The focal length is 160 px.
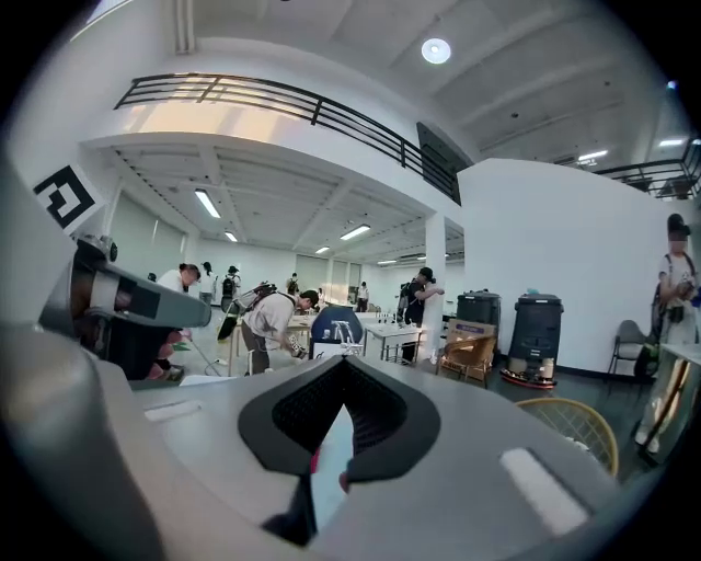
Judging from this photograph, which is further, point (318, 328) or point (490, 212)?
point (490, 212)

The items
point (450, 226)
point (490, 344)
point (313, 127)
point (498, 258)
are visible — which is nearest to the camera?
point (490, 344)

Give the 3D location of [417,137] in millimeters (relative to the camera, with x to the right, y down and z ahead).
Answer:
(1358, -2719, 2537)

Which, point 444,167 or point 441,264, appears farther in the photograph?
point 444,167

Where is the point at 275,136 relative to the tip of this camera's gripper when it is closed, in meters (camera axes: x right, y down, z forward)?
(-0.718, -1.452, 1.176)

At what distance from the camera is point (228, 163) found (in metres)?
1.76

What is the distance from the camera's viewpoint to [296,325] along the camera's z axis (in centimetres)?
203.6

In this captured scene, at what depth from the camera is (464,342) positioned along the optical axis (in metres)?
1.25

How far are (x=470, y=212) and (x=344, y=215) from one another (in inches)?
95.89

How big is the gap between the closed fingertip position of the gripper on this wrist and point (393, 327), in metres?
2.24

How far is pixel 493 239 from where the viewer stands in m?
2.11

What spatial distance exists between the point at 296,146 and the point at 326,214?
1710mm

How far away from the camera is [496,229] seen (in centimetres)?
205.6

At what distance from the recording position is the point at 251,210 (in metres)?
3.29

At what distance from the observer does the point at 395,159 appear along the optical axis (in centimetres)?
219.0

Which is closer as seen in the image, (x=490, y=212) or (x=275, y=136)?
(x=275, y=136)

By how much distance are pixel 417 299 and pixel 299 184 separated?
2527 mm

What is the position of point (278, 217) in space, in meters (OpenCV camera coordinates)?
(-1.641, -1.397, 3.632)

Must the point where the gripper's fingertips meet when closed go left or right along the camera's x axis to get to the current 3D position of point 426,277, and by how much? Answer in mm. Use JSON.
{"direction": "right", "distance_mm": 1139}

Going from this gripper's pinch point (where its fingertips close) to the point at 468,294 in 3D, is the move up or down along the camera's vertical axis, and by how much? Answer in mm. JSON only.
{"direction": "down", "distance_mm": 186}

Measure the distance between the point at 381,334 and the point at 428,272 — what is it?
114.4cm

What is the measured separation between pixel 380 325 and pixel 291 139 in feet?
8.00

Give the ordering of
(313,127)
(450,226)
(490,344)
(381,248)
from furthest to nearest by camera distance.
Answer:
(381,248), (450,226), (313,127), (490,344)

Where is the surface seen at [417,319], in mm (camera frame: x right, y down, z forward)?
(1025, 631, 2299)

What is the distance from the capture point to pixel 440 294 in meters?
2.23

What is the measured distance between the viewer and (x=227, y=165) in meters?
1.79

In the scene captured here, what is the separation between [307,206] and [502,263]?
3.54m
